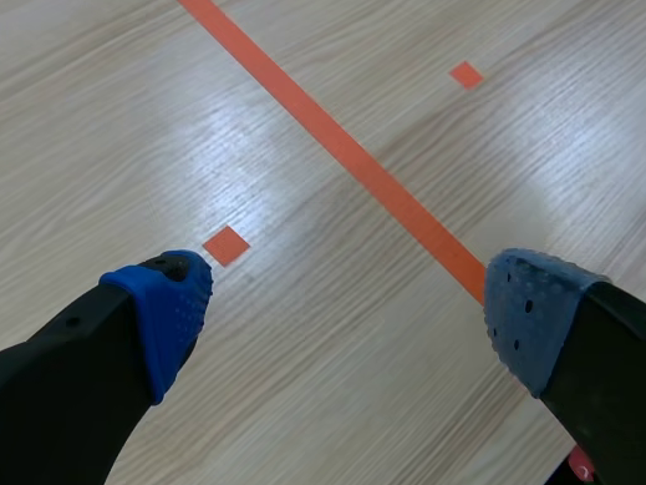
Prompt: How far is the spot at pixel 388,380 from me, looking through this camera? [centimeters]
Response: Roughly 26.3 cm.

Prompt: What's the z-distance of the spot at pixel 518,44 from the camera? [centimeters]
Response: 36.9 cm from the camera.

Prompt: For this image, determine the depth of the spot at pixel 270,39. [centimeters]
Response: Depth: 34.6 cm.

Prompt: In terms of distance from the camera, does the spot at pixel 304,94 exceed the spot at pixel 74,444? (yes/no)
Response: Yes

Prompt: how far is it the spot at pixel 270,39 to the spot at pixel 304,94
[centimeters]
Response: I'd say 5.2 cm.

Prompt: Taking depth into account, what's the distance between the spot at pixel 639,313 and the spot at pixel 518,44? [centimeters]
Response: 33.7 cm or so.

